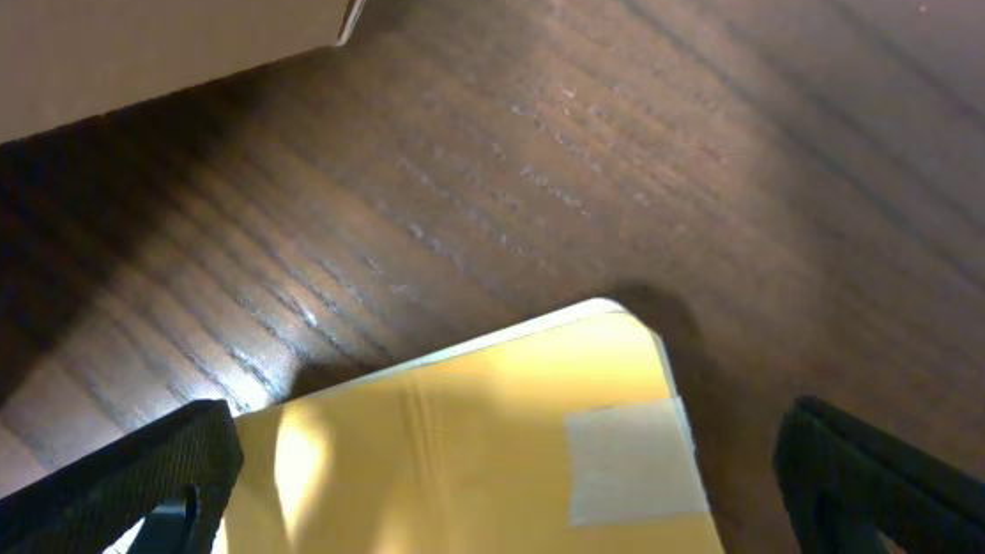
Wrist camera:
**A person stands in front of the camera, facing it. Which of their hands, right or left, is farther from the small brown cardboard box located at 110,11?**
left

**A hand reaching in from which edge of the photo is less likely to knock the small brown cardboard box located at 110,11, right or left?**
right

